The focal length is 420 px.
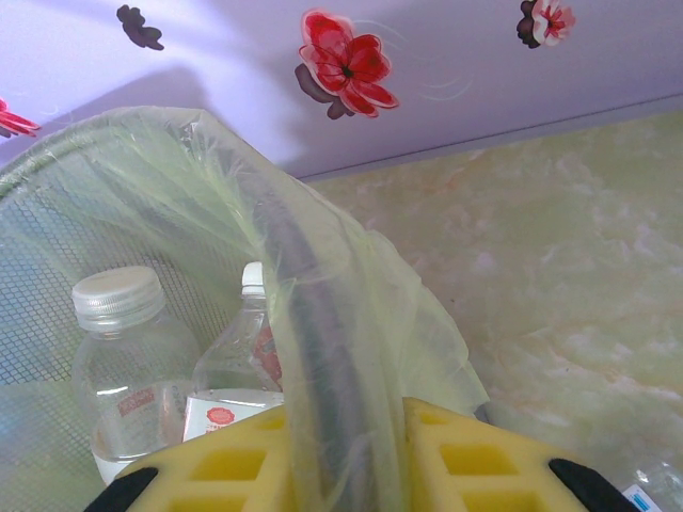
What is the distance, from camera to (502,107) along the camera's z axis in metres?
0.376

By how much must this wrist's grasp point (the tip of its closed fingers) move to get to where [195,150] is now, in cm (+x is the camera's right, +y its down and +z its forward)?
(-3.9, -6.3, 1.0)

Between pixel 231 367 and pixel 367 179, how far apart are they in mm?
293

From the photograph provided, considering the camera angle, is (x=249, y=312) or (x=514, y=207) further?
(x=514, y=207)

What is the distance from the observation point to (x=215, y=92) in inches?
15.82

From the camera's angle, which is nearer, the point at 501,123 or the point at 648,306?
the point at 648,306

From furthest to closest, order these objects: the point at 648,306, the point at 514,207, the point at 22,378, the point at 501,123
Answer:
the point at 501,123 → the point at 514,207 → the point at 648,306 → the point at 22,378

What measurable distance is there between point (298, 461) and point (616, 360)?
0.294 metres

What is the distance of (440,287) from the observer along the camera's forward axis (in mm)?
365

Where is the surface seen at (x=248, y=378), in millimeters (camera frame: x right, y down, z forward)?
(-47, 59, 200)

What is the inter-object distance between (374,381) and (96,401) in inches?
7.75

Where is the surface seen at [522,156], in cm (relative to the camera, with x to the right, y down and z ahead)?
(16.0, -9.0, 37.2)

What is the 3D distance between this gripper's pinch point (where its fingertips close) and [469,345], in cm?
26.4

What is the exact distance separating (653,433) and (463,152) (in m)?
0.271

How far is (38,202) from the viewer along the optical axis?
0.597 ft

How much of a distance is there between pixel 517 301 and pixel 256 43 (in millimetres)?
300

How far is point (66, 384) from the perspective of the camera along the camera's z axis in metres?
0.219

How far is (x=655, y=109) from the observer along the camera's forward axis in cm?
33.3

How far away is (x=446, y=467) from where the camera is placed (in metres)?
0.062

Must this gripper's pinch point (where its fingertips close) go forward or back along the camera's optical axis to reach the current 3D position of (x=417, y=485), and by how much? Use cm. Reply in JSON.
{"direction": "back", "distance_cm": 2.8}

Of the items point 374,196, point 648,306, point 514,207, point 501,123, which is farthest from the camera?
point 374,196

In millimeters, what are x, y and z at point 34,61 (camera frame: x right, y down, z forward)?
(-294, -186, 391)

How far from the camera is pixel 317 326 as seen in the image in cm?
7.0

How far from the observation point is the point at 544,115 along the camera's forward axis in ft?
1.241

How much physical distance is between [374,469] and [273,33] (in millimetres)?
350

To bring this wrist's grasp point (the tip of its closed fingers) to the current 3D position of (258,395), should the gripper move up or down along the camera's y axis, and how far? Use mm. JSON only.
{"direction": "down", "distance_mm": 29}

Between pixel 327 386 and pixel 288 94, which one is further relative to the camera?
pixel 288 94
